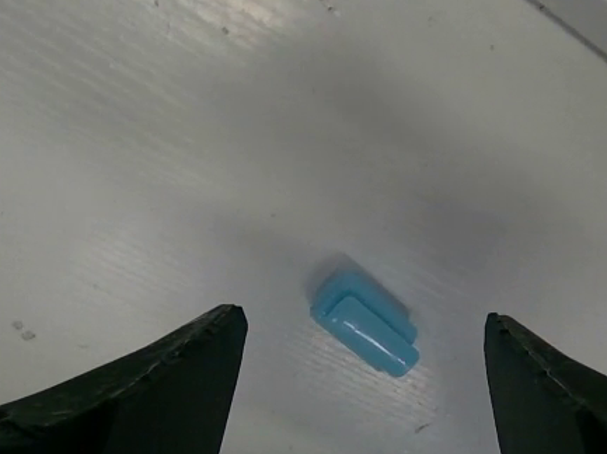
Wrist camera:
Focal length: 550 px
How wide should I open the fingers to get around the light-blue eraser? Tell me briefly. Probably around 2.7 cm.
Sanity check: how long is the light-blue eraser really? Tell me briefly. Roughly 4.7 cm.
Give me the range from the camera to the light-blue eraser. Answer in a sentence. It's about 20.6 cm away.
